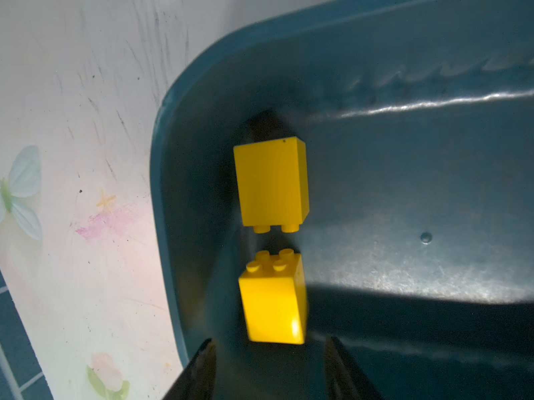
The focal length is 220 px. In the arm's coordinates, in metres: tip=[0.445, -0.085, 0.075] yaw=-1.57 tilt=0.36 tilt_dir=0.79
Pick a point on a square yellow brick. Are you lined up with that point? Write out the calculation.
Square yellow brick: pixel (272, 161)
Spot straight below the gripper: (281, 305)
Gap right in the image ≈ -0.007 m
Gap up in the image ≈ 0.070 m
Image right, in the arm's axes = (cos(yaw), sin(yaw)) = (cos(-1.57), sin(-1.57)) = (0.001, -1.000)
Image up, in the arm's axes = (-sin(yaw), cos(yaw)) = (1.000, 0.001)
Move = gap right × image right + gap up × image up = -0.007 × (0.001, -1.000) + 0.070 × (1.000, 0.001) = (0.070, 0.007) m
Goal = tip + move = (0.445, -0.085) + (0.070, 0.007) = (0.515, -0.078) m
Length of the move = √(0.070² + 0.007²) = 0.070 m
Lined up (within 0.02 m)? 0.070 ≥ 0.02, so no
